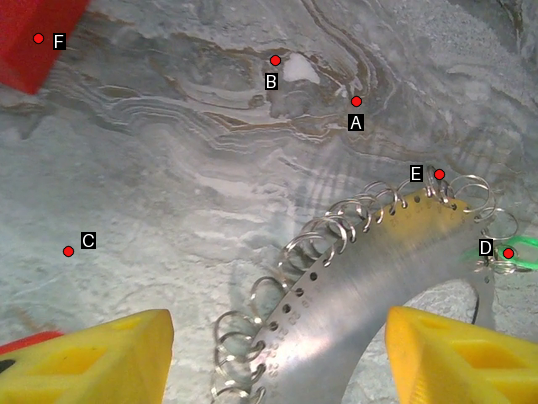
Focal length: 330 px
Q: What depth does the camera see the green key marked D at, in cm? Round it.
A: around 20 cm
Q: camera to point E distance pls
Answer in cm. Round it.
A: around 20 cm
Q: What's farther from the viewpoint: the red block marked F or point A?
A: point A
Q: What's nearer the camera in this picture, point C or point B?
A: point C
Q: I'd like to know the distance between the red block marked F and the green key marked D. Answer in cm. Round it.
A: around 27 cm
